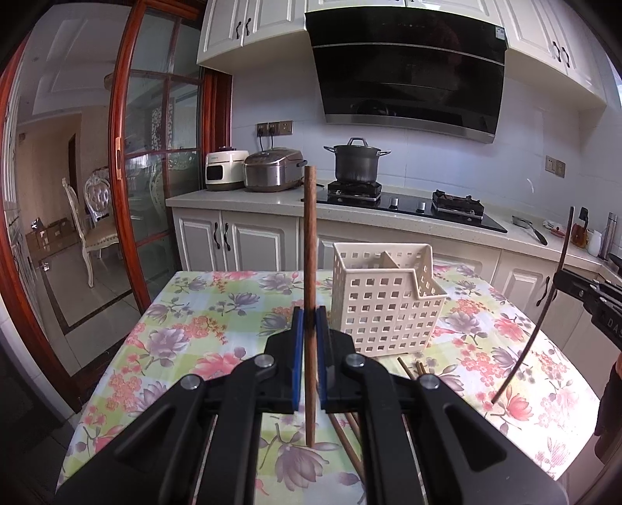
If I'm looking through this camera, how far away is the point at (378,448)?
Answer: Somewhere near 3.9 centimetres.
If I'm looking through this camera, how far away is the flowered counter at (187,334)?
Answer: Somewhere near 34.6 centimetres.
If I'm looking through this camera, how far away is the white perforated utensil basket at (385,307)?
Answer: Somewhere near 27.6 centimetres.
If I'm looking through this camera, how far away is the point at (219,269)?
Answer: Somewhere near 114.7 centimetres.
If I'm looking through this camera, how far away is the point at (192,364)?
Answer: Somewhere near 28.8 centimetres.
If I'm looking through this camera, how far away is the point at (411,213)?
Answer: Somewhere near 76.2 centimetres.
